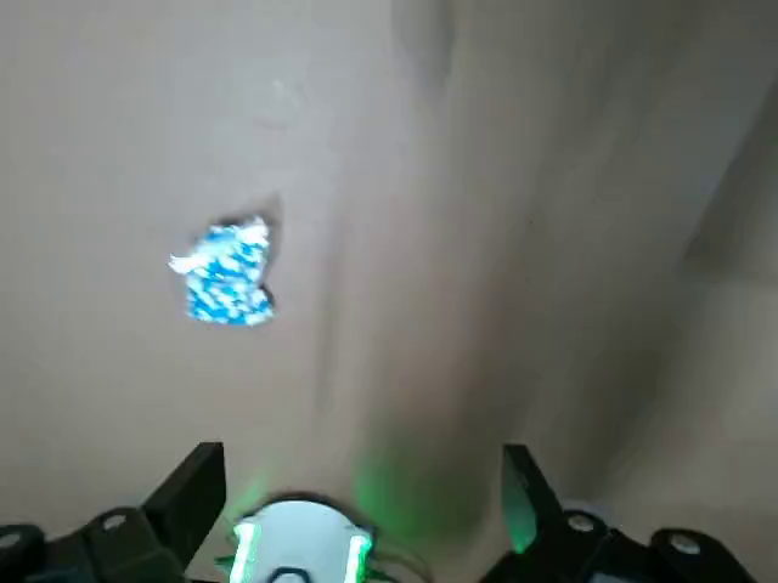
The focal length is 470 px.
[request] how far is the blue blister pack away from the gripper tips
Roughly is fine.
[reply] about 335 mm
